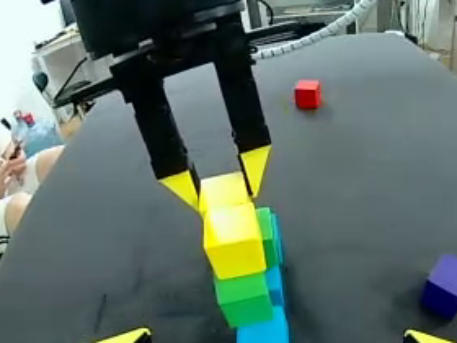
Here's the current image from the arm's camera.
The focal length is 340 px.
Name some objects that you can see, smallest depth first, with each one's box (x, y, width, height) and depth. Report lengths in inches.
- green cube: [215, 273, 59, 55]; 7.6 in
- blue cube: [264, 266, 22, 43]; 8.8 in
- red cube: [294, 80, 28, 29]; 17.8 in

